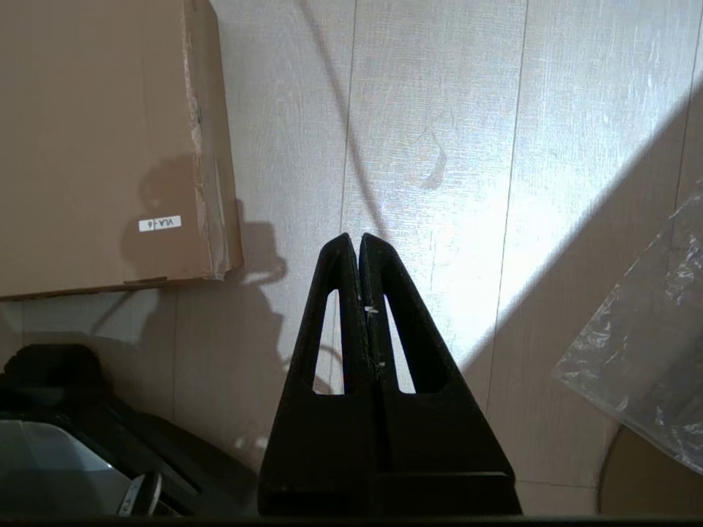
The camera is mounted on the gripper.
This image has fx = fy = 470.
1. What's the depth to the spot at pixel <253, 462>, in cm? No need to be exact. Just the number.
61
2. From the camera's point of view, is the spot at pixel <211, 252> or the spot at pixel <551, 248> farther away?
spot at pixel <551, 248>
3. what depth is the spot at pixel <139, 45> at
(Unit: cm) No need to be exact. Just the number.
42
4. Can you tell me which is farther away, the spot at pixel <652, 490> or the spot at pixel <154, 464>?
spot at pixel <652, 490>
